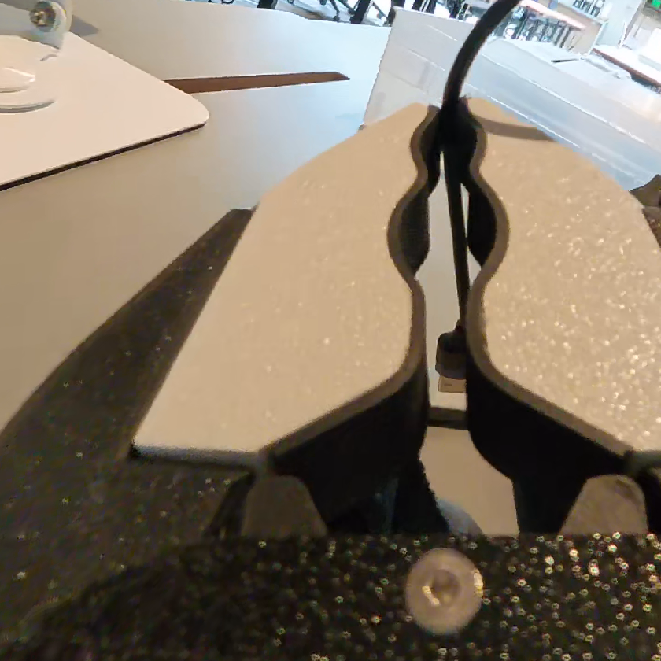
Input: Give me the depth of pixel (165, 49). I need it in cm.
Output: 48.5 centimetres
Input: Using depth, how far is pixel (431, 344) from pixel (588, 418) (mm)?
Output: 237 millimetres
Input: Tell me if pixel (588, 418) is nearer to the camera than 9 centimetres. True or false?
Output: true
